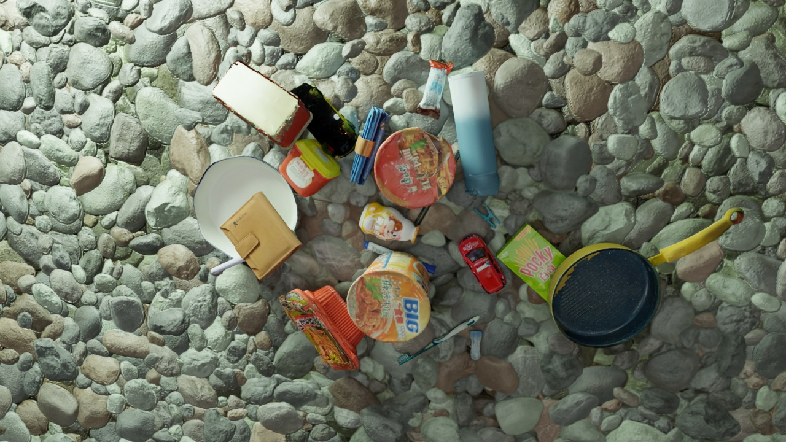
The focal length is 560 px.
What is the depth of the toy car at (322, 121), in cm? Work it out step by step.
Edges: (299, 85), (350, 152)
Actual span ≈ 15.6 cm
Apparent span = √((350 − 299)² + (152 − 85)²) = 84 px
Depth = focal length × actual span ÷ apparent span = 560 × 15.6 ÷ 84 = 104.0 cm
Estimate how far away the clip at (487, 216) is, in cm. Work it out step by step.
Edges: (476, 207), (495, 228)
Actual span ≈ 5.4 cm
Apparent span = √((495 − 476)² + (228 − 207)²) = 28 px
Depth = focal length × actual span ÷ apparent span = 560 × 5.4 ÷ 28 = 108.0 cm
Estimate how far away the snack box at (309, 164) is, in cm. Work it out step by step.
Edges: (294, 143), (328, 182)
Actual span ≈ 9.6 cm
Apparent span = √((328 − 294)² + (182 − 143)²) = 52 px
Depth = focal length × actual span ÷ apparent span = 560 × 9.6 ÷ 52 = 103.4 cm
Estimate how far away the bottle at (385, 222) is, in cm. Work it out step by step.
Edges: (361, 213), (417, 234)
Actual span ≈ 11.1 cm
Apparent span = √((417 − 361)² + (234 − 213)²) = 60 px
Depth = focal length × actual span ÷ apparent span = 560 × 11.1 ÷ 60 = 103.6 cm
